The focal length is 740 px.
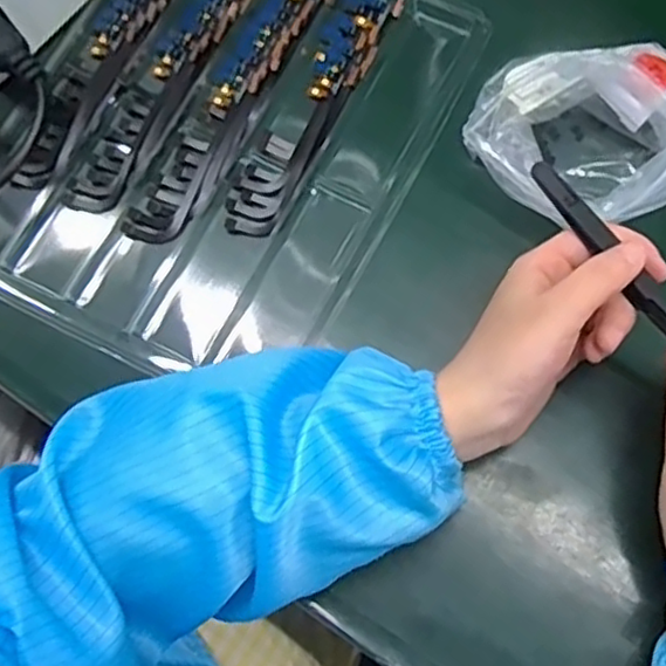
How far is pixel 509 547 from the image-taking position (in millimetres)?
358

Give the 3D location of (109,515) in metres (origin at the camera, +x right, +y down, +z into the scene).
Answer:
(-0.094, 0.078, 0.320)

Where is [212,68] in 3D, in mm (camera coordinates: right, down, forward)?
(-68, -152, 457)

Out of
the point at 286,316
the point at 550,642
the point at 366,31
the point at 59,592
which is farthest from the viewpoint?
the point at 366,31

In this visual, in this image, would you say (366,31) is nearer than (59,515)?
No

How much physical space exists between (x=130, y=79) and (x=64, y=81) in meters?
0.04

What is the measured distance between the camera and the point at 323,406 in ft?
1.03

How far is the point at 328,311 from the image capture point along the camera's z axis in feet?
1.33

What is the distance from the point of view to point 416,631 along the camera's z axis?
352 millimetres

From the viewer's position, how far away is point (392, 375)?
33.4cm

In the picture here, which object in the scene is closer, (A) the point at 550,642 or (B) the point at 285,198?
(A) the point at 550,642

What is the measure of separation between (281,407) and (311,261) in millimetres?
110

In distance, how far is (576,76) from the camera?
0.38 meters

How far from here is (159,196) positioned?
1.435 feet

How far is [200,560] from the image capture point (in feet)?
1.08

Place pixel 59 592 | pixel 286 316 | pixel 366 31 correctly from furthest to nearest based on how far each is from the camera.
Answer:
1. pixel 366 31
2. pixel 286 316
3. pixel 59 592

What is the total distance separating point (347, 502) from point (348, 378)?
0.05m

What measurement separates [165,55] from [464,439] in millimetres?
293

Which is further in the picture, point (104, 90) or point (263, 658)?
point (263, 658)

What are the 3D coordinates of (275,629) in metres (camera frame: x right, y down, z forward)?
(-0.044, 0.232, 0.569)

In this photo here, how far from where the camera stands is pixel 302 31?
46.0cm

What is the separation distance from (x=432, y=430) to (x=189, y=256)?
18.0 centimetres

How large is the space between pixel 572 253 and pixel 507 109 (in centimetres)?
10.4
